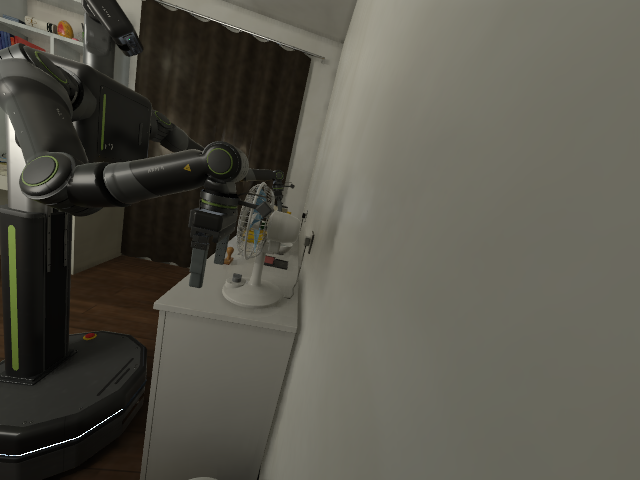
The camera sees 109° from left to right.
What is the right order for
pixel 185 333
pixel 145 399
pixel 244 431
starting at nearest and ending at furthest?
pixel 185 333 < pixel 244 431 < pixel 145 399

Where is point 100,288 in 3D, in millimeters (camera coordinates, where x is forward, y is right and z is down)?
(1887, -1802, 398)

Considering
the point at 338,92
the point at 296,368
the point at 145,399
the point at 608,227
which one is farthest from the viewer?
the point at 338,92

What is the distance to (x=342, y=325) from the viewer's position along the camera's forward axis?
0.334 m

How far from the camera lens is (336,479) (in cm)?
24.0

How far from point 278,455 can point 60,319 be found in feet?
3.320

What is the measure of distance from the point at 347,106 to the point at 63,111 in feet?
2.521

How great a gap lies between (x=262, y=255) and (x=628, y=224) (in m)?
0.786

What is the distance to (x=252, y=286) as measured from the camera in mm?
812

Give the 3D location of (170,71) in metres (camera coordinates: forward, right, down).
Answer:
(2.084, -1.355, -1.528)

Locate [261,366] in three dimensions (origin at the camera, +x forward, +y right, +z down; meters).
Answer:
(0.748, -0.190, 0.412)

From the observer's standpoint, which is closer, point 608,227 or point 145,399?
point 608,227

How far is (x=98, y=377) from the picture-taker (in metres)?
0.949

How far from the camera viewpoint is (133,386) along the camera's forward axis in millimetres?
976

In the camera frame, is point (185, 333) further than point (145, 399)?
No

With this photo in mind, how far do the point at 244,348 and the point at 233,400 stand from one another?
8.12 inches

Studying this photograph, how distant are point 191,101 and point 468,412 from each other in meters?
2.818

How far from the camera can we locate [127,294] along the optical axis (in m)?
1.901

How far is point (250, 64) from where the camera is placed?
212.9 cm

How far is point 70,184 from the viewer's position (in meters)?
0.380

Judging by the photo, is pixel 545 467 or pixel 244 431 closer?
pixel 545 467

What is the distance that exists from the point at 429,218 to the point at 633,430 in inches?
5.44

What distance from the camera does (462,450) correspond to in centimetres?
11.2
